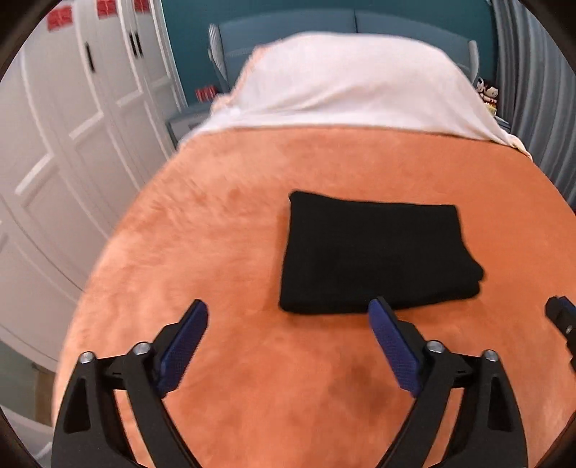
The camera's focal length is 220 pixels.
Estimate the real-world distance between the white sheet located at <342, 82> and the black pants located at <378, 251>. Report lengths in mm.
651 millimeters.
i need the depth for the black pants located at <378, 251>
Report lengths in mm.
282 millimeters.
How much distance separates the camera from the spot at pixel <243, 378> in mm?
211 millimeters.
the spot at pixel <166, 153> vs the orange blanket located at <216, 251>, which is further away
The spot at pixel <166, 153>.
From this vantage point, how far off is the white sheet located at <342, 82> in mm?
605 millimeters.
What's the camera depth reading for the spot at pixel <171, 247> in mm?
358 millimeters.
